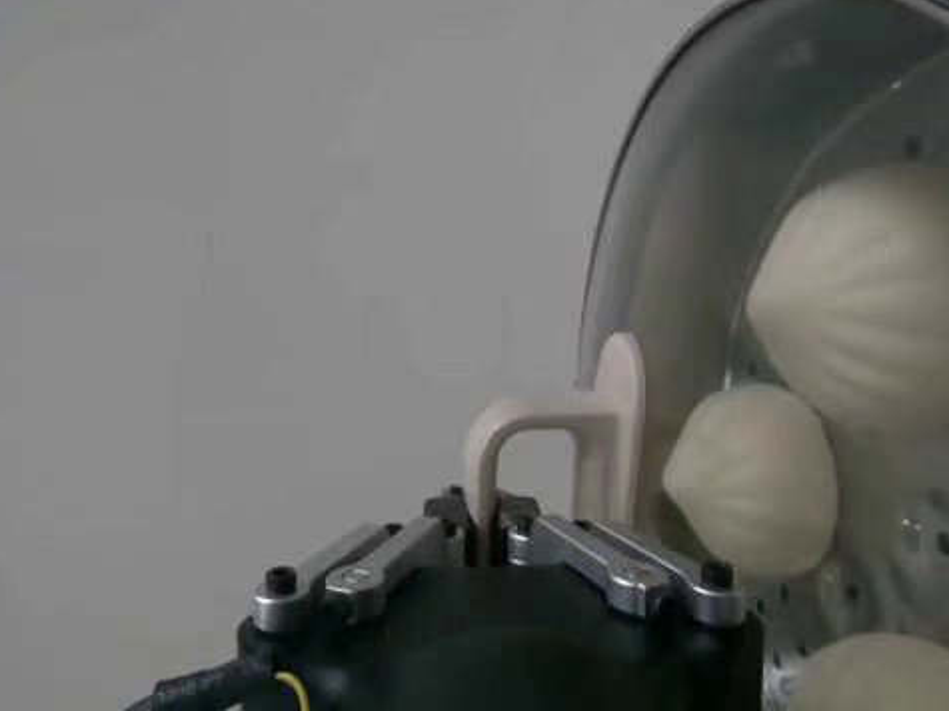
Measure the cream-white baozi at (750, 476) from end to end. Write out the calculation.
True size ≈ 7.3 cm
Edges: (750, 384), (750, 574)
Size in the image = 574 − 384 = 190 px
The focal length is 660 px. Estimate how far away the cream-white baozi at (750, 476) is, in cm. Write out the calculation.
Distance = focal length × true size / size in the image = 660 × 7.3 / 190 = 25.4 cm
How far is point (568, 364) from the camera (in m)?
0.50
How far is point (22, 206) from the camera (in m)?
0.47
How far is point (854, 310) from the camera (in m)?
0.17
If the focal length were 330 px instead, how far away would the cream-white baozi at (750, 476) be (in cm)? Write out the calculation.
Distance = focal length × true size / size in the image = 330 × 7.3 / 190 = 12.7 cm
